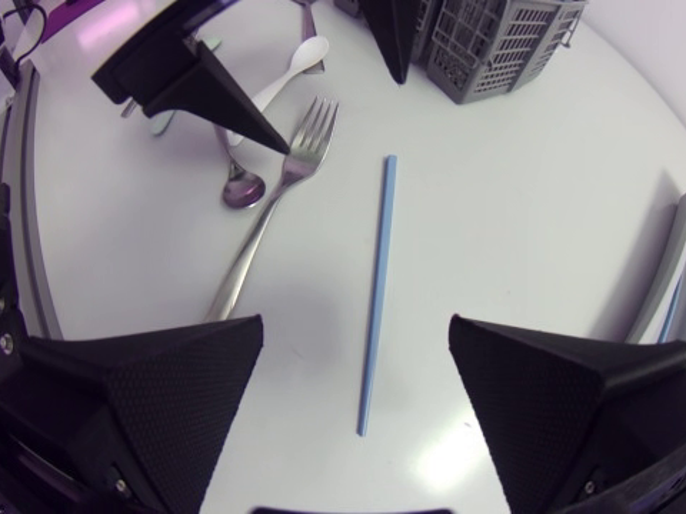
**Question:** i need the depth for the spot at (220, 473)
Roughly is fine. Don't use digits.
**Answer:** fifteen centimetres

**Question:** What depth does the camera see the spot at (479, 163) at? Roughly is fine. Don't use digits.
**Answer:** twenty-two centimetres

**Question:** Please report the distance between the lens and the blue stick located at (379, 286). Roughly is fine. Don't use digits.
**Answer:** nineteen centimetres

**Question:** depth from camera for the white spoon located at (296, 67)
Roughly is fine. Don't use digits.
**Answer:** twenty-four centimetres

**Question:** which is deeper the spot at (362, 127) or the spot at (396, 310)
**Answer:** the spot at (362, 127)

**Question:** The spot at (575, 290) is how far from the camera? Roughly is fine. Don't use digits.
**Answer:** nineteen centimetres

